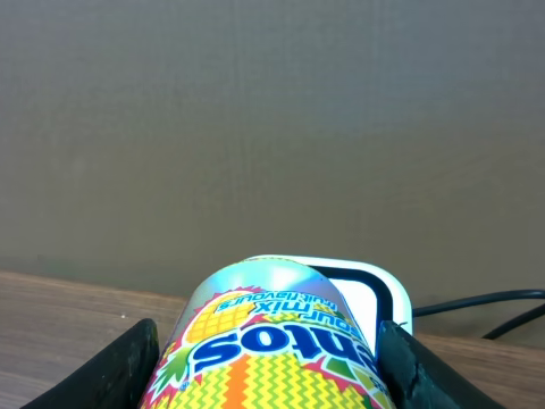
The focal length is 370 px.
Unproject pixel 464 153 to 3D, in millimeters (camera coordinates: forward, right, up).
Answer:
(216, 113, 30)

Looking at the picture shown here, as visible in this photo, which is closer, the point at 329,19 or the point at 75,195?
the point at 329,19

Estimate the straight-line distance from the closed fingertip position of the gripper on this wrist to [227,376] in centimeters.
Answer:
3.4

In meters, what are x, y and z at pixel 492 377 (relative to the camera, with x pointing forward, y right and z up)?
(0.218, 0.131, -0.103)

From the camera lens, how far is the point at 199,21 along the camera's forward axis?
0.764ft

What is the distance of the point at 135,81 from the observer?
0.863ft

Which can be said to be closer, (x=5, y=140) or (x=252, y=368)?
(x=252, y=368)

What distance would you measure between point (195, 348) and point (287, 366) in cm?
1.9

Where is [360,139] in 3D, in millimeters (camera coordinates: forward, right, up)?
(231, 55, 41)

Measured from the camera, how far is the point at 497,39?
0.623 feet

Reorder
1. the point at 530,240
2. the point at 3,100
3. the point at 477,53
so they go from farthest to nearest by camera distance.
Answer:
the point at 3,100
the point at 530,240
the point at 477,53

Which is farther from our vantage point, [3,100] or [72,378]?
[3,100]

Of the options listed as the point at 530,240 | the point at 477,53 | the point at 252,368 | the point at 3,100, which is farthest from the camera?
the point at 3,100

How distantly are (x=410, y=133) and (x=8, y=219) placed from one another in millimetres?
380

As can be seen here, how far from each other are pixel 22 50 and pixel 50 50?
0.090 ft

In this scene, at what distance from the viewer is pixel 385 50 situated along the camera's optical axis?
208mm

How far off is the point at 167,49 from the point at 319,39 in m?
0.103

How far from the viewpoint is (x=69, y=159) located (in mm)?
310

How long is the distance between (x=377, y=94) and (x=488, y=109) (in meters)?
0.061

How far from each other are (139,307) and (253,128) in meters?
0.177

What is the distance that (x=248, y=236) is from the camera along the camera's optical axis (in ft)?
0.938

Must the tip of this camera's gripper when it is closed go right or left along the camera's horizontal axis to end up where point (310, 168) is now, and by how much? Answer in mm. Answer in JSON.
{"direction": "right", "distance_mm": 26}

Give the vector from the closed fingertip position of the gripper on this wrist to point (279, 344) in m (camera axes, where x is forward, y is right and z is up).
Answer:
(-0.027, 0.002, 0.009)

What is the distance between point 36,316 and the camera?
305 mm

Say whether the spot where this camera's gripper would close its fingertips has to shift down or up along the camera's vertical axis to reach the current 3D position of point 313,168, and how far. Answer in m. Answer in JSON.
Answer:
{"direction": "up", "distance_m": 0.059}

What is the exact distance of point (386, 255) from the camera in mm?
256

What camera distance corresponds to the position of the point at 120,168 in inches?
11.72
